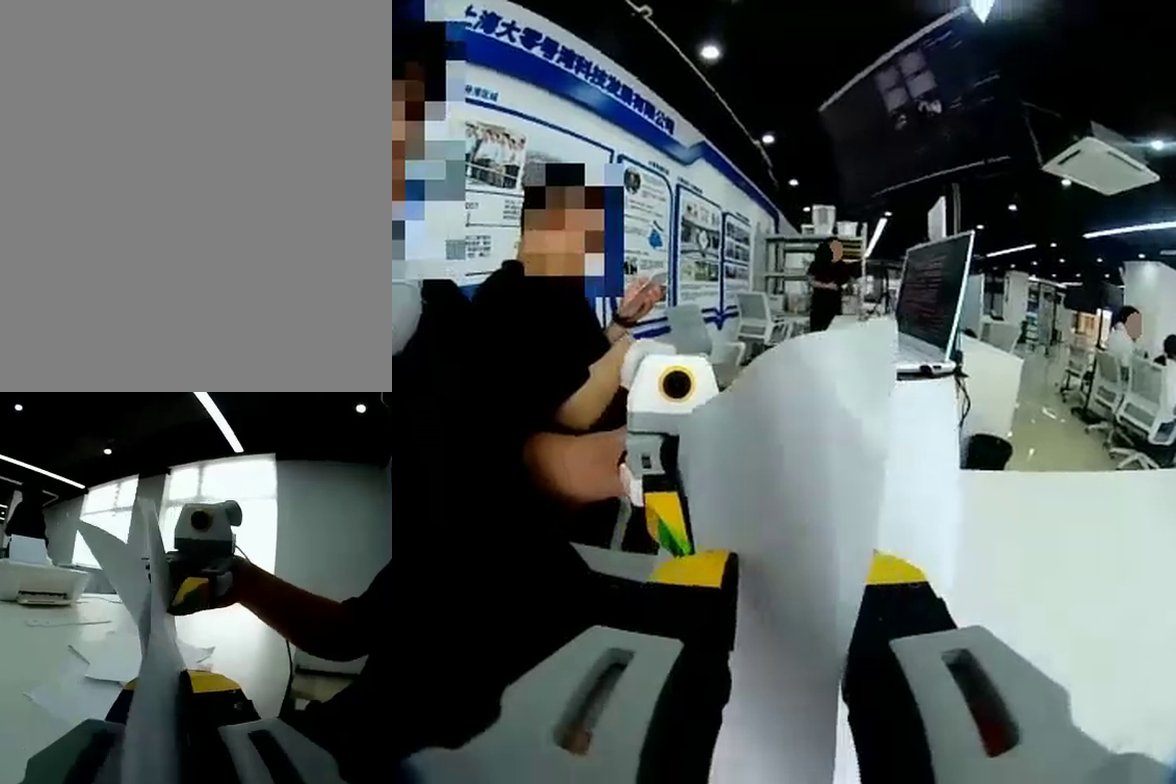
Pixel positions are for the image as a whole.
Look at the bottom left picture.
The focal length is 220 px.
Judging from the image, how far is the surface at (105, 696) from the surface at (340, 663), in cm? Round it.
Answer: Around 272 cm.
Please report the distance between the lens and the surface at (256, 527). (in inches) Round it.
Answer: Around 102 in.
